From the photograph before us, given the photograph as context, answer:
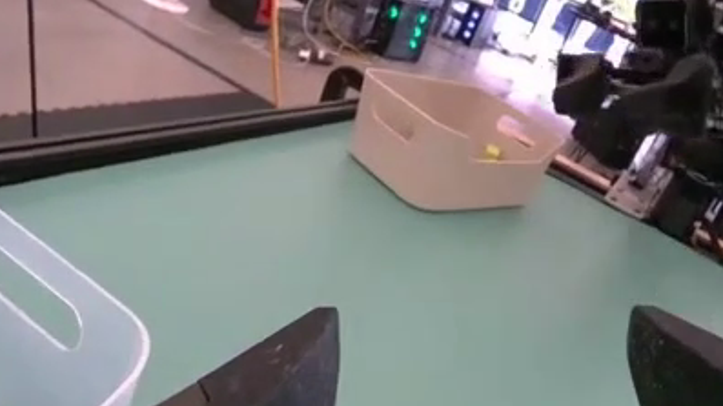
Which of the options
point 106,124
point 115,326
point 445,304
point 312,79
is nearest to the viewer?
point 115,326

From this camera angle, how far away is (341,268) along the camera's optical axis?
400 mm

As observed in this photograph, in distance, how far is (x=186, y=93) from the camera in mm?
2826

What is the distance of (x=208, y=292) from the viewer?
338 mm

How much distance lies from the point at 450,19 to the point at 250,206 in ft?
14.944

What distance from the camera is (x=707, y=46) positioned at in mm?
454

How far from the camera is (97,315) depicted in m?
0.197

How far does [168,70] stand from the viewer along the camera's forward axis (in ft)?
9.946

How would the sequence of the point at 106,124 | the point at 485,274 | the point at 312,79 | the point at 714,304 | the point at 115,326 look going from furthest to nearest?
the point at 312,79
the point at 106,124
the point at 714,304
the point at 485,274
the point at 115,326

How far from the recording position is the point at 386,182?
0.540 meters

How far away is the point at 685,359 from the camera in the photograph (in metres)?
0.080

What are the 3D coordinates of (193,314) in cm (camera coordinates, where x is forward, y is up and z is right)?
(31.9, -5.9, -8.7)

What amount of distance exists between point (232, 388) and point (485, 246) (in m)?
0.443

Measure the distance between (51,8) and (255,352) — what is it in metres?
3.644

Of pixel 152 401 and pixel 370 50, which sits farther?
pixel 370 50

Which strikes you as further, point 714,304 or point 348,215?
point 714,304

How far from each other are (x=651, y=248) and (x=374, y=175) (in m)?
0.325

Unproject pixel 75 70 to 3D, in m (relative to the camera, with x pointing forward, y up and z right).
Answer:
(2.674, 0.557, -1.197)

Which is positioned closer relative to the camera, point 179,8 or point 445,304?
point 445,304

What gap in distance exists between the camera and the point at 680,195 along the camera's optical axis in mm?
647

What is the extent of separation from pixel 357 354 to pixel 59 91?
2452mm

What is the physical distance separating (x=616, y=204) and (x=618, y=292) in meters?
0.216

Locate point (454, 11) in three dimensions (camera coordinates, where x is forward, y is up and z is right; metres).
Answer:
(4.651, 1.493, 0.740)
